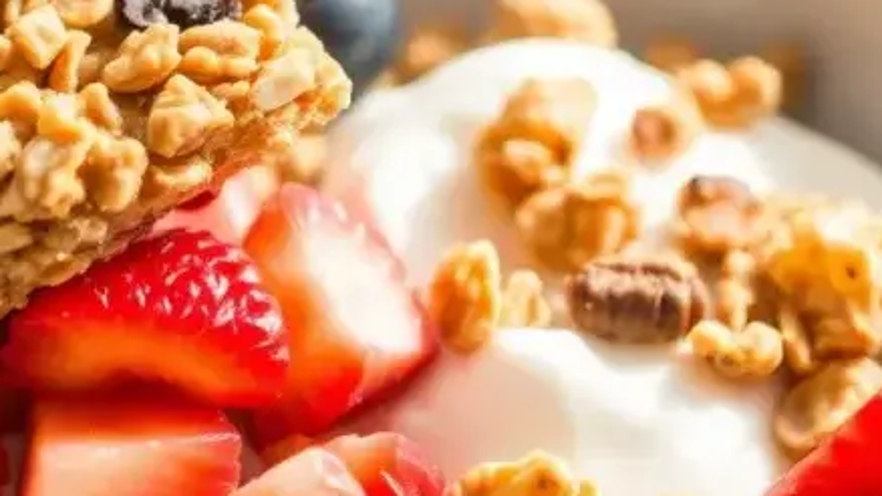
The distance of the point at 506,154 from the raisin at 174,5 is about 3.3 cm.
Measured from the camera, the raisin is 31.6 cm away.
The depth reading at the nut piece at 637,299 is 32.2 cm.
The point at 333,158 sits 34.4 cm from the camera.
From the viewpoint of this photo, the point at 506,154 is 33.3 cm away.
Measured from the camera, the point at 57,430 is 31.1 cm away.
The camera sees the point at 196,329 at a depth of 31.1 cm.
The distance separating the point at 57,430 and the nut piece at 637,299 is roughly 4.7 cm.
